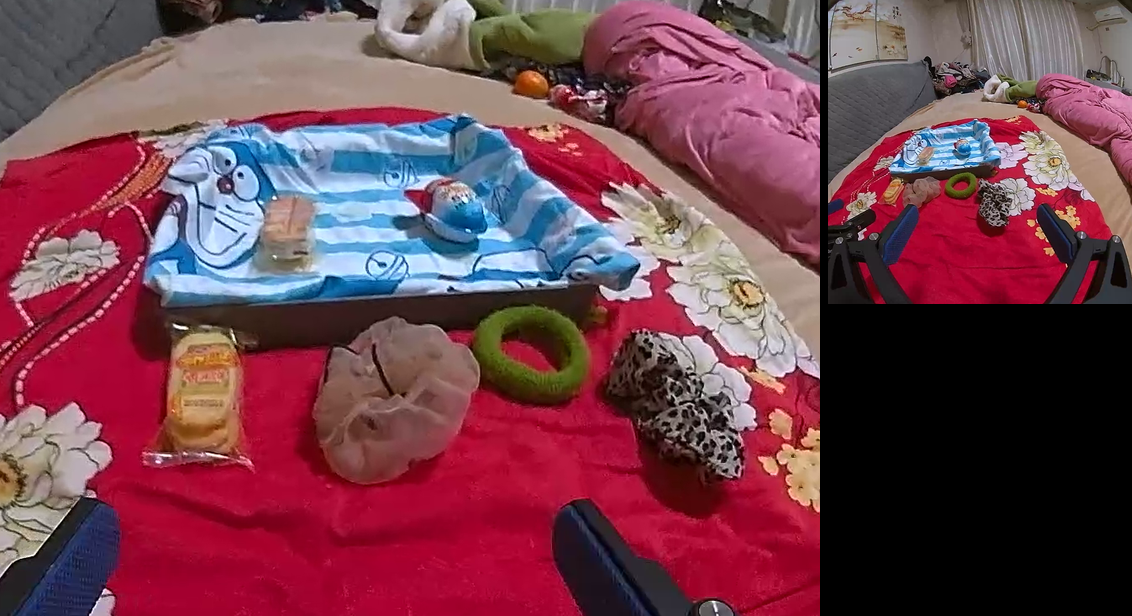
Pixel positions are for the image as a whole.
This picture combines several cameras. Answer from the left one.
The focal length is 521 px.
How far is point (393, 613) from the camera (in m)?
0.192
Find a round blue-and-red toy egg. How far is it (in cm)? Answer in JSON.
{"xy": [454, 210], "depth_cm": 39.0}
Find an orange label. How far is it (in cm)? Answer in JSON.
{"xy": [208, 358], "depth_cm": 28.8}
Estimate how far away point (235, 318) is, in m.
0.313
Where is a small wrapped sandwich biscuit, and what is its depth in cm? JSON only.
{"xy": [288, 235], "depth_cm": 37.6}
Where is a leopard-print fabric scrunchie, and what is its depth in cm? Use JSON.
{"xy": [676, 407], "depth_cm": 23.9}
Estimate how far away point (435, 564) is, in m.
0.211
